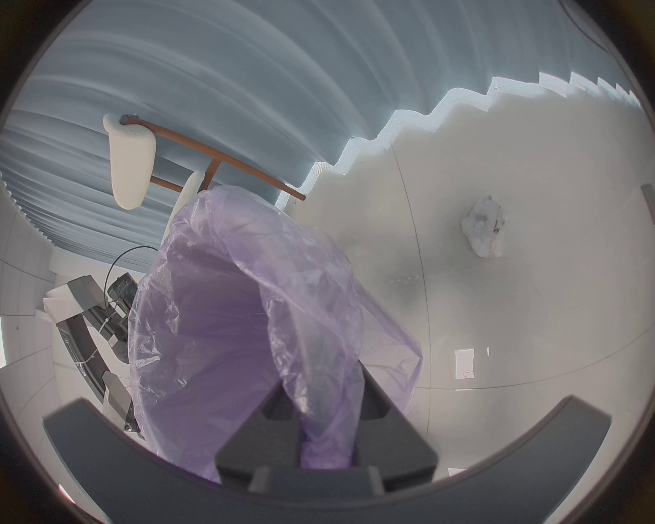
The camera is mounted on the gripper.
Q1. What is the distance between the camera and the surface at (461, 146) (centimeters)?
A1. 35 centimeters

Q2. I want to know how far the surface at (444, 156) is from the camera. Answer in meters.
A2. 0.38 meters

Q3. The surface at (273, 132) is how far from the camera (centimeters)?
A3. 56 centimeters

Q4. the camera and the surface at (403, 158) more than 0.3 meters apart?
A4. Yes

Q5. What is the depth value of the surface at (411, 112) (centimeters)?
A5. 45 centimeters

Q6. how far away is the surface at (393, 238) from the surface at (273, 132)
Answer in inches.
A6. 23 inches

